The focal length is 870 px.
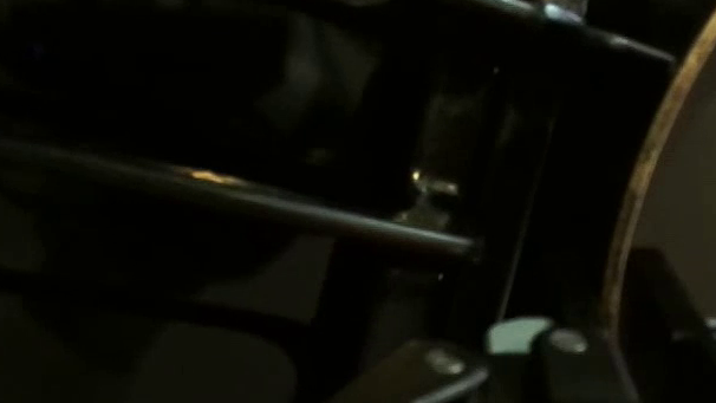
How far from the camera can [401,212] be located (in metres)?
0.203

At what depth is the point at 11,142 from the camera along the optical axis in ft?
0.526

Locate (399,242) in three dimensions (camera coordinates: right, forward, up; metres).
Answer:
(0.009, 0.184, -0.009)

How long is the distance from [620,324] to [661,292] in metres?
0.019

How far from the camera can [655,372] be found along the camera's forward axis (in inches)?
5.65

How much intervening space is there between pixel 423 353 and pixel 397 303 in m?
0.084

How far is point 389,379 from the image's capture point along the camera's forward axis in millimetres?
116

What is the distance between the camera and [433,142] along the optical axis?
203mm

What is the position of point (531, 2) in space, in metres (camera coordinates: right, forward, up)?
(0.041, 0.203, 0.047)

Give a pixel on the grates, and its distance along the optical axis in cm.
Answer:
[274, 201], 17.3 cm

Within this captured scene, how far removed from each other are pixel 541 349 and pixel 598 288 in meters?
0.027

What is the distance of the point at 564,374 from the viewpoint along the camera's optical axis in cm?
11.6

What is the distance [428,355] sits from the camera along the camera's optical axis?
0.120 m

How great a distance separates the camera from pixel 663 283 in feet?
0.481
